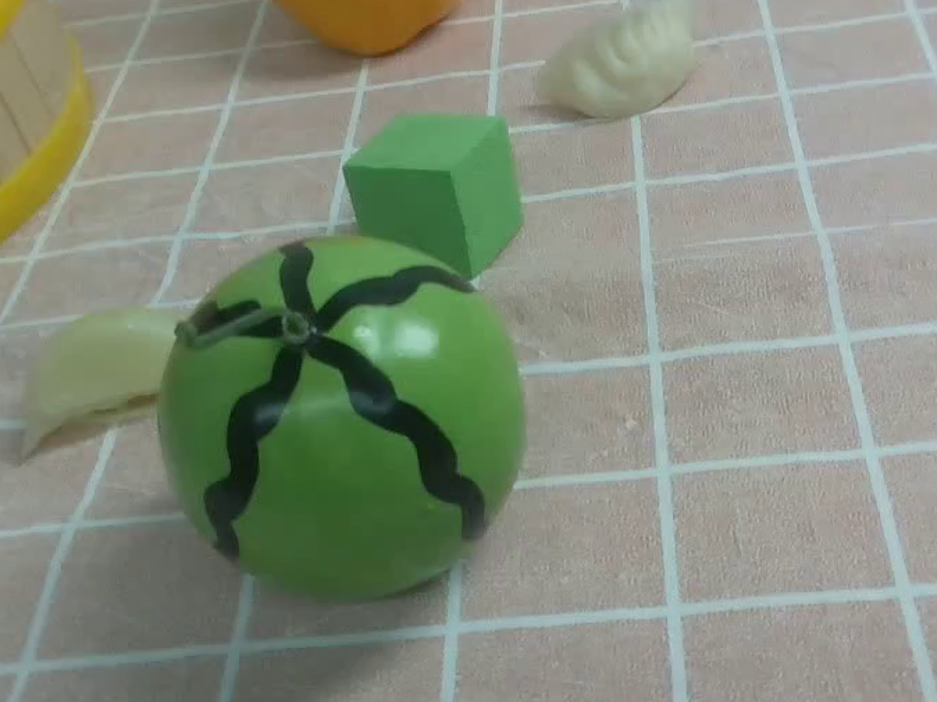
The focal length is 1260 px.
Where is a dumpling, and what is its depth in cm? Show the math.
Pixel: (620, 59)
Endpoints: (543, 104), (693, 33)
Span in the image = √((693 − 543)² + (104 − 33)²) = 166 px
True span ≈ 5.4 cm
Distance = focal length × true span ÷ span in the image = 1260 × 5.4 ÷ 166 = 41.0 cm
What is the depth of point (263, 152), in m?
0.43
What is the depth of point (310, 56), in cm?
47.2
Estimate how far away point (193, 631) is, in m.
0.28
